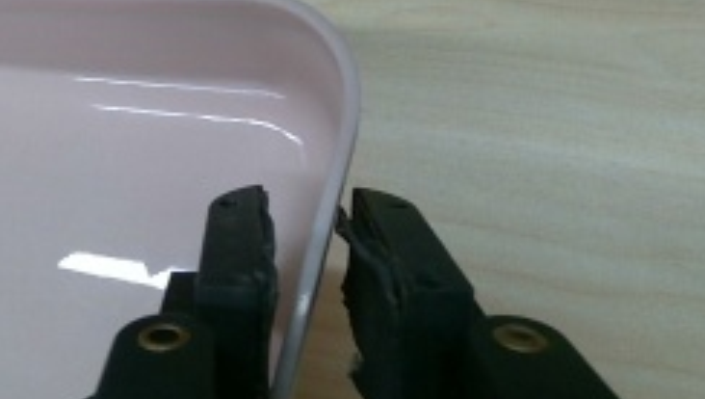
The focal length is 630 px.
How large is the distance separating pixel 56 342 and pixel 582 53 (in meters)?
0.166

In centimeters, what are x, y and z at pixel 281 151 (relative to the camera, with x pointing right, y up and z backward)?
(-1.6, 1.1, -14.0)

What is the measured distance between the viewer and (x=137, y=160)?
149mm

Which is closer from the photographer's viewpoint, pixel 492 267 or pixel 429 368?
pixel 429 368

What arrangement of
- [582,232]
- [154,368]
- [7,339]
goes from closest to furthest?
[154,368] → [7,339] → [582,232]

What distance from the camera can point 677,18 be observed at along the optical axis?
19.6 centimetres

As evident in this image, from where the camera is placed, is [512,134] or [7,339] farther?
[512,134]

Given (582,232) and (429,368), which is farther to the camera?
(582,232)

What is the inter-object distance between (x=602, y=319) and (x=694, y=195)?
4.2cm

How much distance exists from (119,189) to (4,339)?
0.142ft

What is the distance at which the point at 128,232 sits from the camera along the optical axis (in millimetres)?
139

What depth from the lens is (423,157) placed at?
0.198 m

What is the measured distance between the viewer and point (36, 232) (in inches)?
5.71

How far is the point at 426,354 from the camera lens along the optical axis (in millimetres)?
76

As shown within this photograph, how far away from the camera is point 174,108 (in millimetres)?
153

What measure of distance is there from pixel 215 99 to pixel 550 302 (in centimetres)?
10.6

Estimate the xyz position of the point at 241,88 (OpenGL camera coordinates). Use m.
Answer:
(-0.026, 0.026, -0.146)

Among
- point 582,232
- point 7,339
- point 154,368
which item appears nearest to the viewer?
point 154,368

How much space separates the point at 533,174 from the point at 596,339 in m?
0.048

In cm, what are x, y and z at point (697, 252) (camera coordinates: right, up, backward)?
(8.9, -1.4, -18.0)

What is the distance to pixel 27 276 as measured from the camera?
139 millimetres

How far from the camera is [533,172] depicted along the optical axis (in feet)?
0.630
